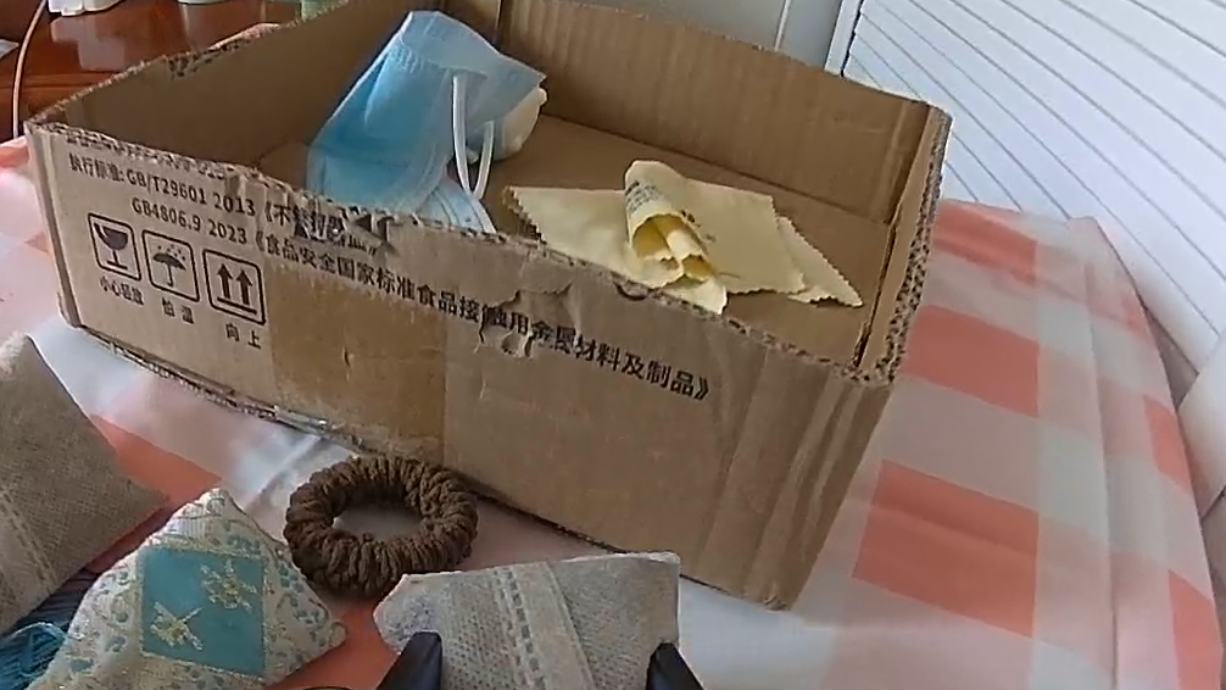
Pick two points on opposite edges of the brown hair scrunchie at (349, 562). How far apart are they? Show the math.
Physical size ≈ 4.7 cm
Edges: (292, 556), (467, 488)
Size in pixels = √((467 - 292)² + (556 - 488)²) = 188 px
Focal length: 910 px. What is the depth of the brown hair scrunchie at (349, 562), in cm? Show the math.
Depth = focal length × physical size / size in pixels = 910 × 4.7 / 188 = 22.8 cm
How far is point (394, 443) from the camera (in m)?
0.241
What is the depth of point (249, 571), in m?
0.197
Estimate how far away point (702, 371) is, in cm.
18.7
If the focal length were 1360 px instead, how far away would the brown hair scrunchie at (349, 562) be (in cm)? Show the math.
Depth = focal length × physical size / size in pixels = 1360 × 4.7 / 188 = 34.0 cm
